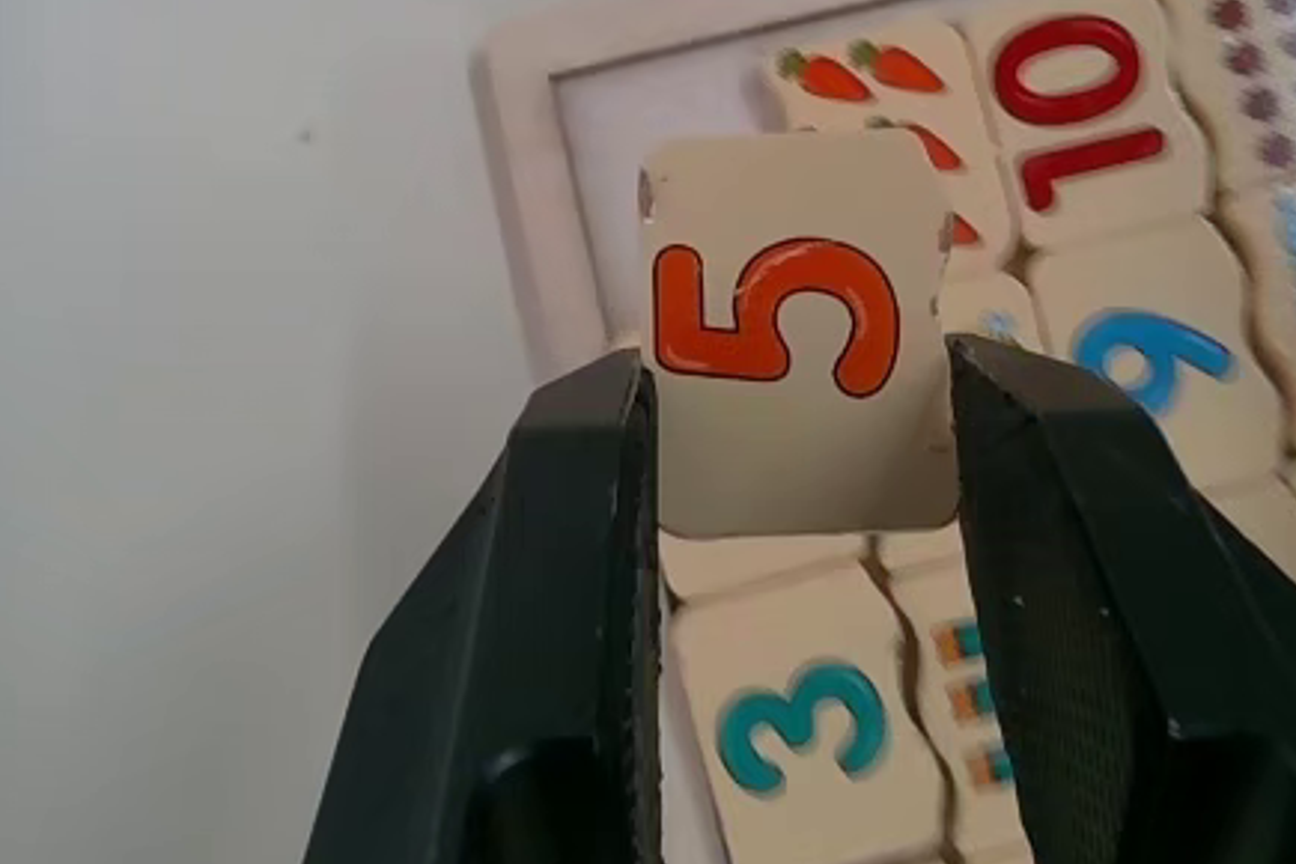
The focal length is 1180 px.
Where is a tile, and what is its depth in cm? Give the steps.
Position in the image: (826, 788)
Opposite edges: (705, 757), (903, 703)
Span in pixels = √((903 - 705)² + (757 - 703)²) = 205 px
Physical span ≈ 2.6 cm
Distance = focal length × physical span / span in pixels = 1180 × 2.6 / 205 = 15.0 cm
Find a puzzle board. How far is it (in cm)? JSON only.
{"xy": [1291, 296], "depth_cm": 15.5}
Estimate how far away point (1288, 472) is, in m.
0.151
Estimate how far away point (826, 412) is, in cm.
9.6
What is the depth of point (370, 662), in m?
0.066
